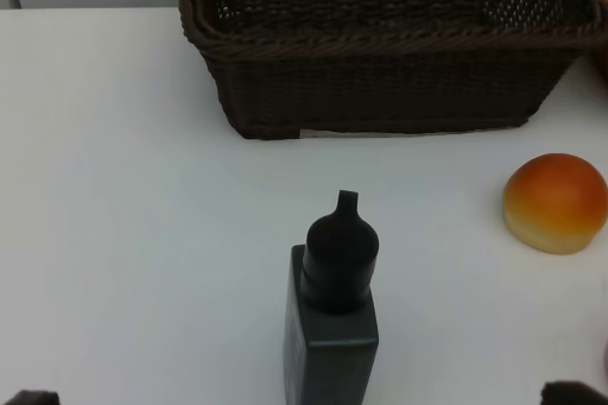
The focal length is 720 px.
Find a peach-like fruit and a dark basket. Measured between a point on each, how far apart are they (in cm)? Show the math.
Peach-like fruit: at (557, 201), depth ≈ 45.7 cm
Dark basket: at (392, 87), depth ≈ 49.3 cm
Gap in the image plane ≈ 12.6 cm
Depth gap = 49.3 − 45.7 = 3.6 cm
Distance = √(gap in the image plane² + depth gap²) = √(12.6² + 3.6²) = 13.1 cm
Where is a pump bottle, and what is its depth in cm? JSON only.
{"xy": [333, 337], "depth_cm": 29.3}
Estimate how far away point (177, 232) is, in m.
0.47
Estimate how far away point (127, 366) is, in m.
0.41
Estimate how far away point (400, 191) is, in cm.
50.9
